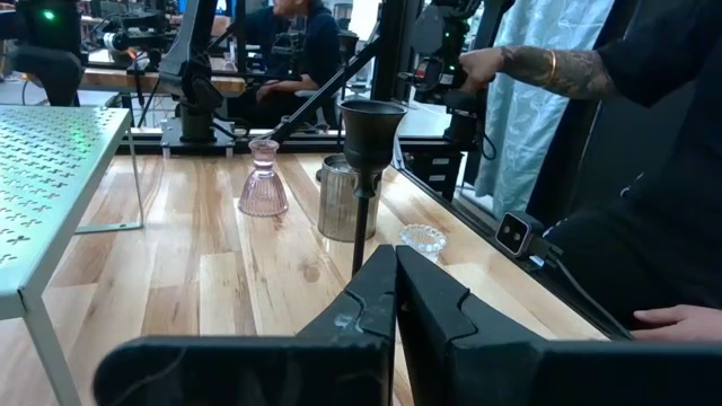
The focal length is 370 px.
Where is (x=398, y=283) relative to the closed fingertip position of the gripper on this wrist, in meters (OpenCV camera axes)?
(-0.002, -0.001, -0.024)

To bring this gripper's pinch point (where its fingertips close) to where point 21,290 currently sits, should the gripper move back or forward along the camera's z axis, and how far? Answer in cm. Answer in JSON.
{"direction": "forward", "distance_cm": 2.8}

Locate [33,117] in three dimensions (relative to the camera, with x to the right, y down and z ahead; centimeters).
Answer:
(-31.0, -8.4, 34.0)

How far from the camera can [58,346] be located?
0.161 metres

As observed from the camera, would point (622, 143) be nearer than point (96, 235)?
No

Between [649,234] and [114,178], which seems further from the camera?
[114,178]

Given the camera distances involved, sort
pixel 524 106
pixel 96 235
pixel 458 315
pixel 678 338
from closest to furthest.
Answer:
pixel 458 315 < pixel 678 338 < pixel 96 235 < pixel 524 106

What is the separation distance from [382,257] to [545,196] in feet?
5.256

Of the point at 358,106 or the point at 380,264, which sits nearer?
the point at 380,264

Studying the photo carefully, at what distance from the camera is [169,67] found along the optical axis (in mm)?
619

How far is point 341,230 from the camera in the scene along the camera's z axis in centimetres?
46.3

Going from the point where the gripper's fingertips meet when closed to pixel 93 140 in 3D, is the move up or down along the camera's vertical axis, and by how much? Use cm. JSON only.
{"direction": "up", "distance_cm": 7.4}

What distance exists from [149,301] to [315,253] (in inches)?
6.92

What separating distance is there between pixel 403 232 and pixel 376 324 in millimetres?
262

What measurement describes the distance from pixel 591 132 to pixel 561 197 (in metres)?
0.274

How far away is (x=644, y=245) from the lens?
469 millimetres

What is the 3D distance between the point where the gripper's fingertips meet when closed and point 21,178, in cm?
25.0

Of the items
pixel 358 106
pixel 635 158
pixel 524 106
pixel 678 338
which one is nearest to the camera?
pixel 358 106

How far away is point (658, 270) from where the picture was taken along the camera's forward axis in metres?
0.452

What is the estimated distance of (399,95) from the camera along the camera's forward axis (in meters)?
0.766

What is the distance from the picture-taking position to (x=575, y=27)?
127.5cm

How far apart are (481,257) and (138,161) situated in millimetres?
585

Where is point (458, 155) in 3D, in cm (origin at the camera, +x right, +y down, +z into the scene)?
(23.1, -12.6, 88.8)

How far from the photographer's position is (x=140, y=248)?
40.5 cm

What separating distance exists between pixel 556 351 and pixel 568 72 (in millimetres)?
658

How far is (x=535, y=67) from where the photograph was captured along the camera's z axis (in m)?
0.570

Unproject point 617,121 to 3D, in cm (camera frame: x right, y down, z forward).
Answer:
(84.1, -28.4, 119.6)
